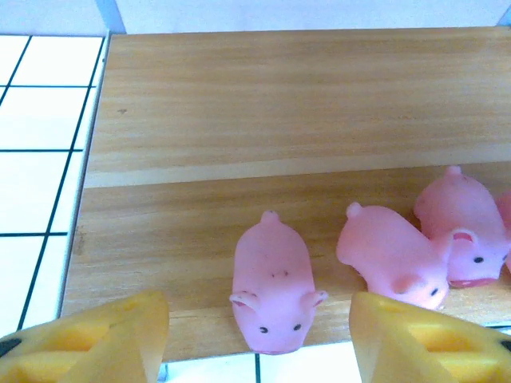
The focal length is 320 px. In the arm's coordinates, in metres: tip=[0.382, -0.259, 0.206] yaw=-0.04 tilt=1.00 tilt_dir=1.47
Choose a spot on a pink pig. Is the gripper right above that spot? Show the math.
Pink pig: pixel (271, 279)
Going straight down, the gripper lands at: (255, 315)
Offset right in the image ≈ 0.006 m
Offset up in the image ≈ 0.010 m
Image right, in the arm's axes = (cos(yaw), sin(yaw)) = (cos(-0.04), sin(-0.04)) = (0.999, -0.040)
Image up, in the arm's axes = (-sin(yaw), cos(yaw)) = (0.040, 0.999)
Move = offset right × image right + offset up × image up = 0.006 × (0.999, -0.040) + 0.010 × (0.040, 0.999) = (0.006, 0.010) m
Goal = tip + move = (0.382, -0.259) + (0.006, 0.010) = (0.388, -0.249) m
Length of the move = √(0.006² + 0.010²) = 0.012 m
Lined up (within 0.02 m)? 0.012 < 0.02, so yes
